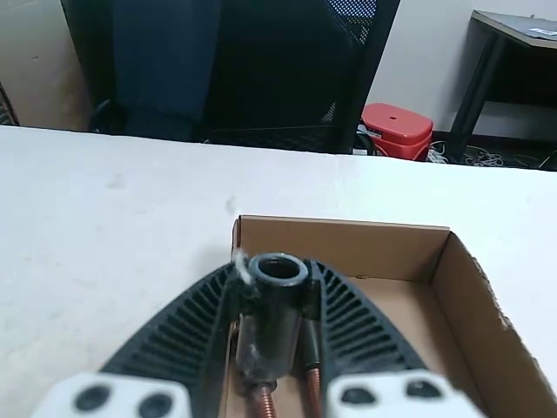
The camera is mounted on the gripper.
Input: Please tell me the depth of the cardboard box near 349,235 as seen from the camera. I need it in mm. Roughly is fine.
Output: About 282mm from the camera.
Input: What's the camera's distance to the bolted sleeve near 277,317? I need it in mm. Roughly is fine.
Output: Roughly 120mm.
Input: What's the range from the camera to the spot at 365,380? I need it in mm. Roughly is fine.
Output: About 79mm from the camera.
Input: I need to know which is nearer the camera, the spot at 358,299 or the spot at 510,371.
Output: The spot at 358,299 is nearer.
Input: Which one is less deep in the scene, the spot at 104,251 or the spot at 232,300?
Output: It looks like the spot at 232,300 is nearer.
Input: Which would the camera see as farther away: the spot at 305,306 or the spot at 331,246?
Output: It would be the spot at 331,246.
